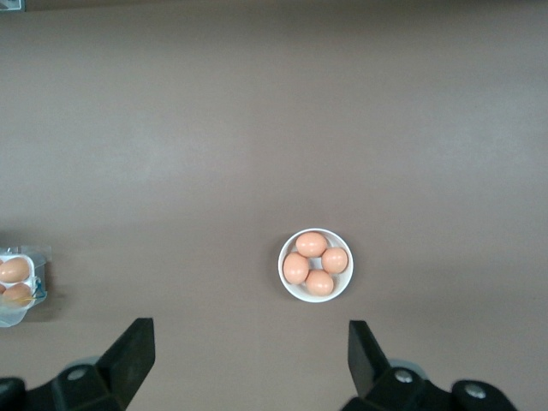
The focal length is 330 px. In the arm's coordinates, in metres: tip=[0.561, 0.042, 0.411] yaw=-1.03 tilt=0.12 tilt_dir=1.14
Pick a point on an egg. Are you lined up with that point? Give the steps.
Egg: pixel (311, 244)
Spot straight below the gripper: (284, 236)
Gap right in the image ≈ 0.045 m
Gap up in the image ≈ -0.008 m
Image right, in the arm's axes = (cos(yaw), sin(yaw)) = (cos(-1.03), sin(-1.03)) = (0.515, -0.857)
Image up, in the arm's axes = (-sin(yaw), cos(yaw)) = (0.857, 0.515)
Move = gap right · image right + gap up · image up = 0.045 · (0.515, -0.857) + (-0.008) · (0.857, 0.515) = (0.016, -0.043) m
New position = tip + move = (0.561, 0.042) + (0.016, -0.043) = (0.577, -0.001) m
Length of the move = √(0.016² + (-0.043)²) = 0.046 m
Lined up (within 0.02 m)? 0.046 ≥ 0.02, so no
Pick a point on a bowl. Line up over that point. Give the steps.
Bowl: pixel (297, 290)
Spot straight below the gripper: (284, 236)
Gap right in the image ≈ 0.022 m
Gap up in the image ≈ -0.086 m
Image right, in the arm's axes = (cos(yaw), sin(yaw)) = (cos(-1.03), sin(-1.03)) = (0.515, -0.857)
Image up, in the arm's axes = (-sin(yaw), cos(yaw)) = (0.857, 0.515)
Move = gap right · image right + gap up · image up = 0.022 · (0.515, -0.857) + (-0.086) · (0.857, 0.515) = (-0.062, -0.063) m
New position = tip + move = (0.561, 0.042) + (-0.062, -0.063) = (0.499, -0.021) m
Length of the move = √((-0.062)² + (-0.063)²) = 0.088 m
Lined up already (within 0.02 m)? 0.088 ≥ 0.02, so no
